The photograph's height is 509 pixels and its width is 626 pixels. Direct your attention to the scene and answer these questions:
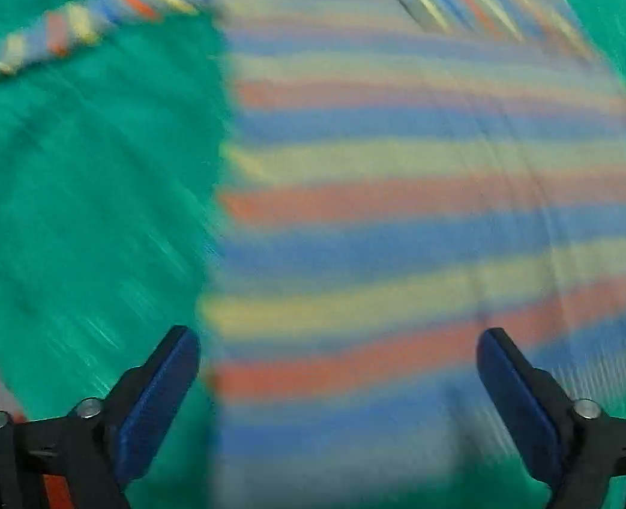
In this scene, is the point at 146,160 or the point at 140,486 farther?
the point at 146,160

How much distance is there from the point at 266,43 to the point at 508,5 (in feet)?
0.90

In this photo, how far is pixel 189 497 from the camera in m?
0.13

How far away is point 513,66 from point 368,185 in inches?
7.33

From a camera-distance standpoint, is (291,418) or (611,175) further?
(611,175)

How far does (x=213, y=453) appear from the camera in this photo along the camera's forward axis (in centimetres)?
13.4

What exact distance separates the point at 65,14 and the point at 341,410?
432 mm

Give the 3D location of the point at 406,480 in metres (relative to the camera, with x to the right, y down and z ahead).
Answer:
(0.037, 0.096, 0.131)

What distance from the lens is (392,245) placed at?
0.553ft

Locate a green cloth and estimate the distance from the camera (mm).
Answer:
(89, 190), 173 mm

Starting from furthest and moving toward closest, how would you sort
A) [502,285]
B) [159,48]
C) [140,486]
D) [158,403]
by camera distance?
[159,48]
[502,285]
[140,486]
[158,403]

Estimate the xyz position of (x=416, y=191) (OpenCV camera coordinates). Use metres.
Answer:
(0.053, -0.032, 0.182)

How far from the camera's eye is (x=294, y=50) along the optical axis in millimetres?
224

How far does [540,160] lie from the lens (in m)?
0.20

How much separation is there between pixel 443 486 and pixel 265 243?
13.6 centimetres

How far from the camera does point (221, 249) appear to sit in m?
0.17

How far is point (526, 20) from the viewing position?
0.901 feet

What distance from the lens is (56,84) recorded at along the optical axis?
21.2cm
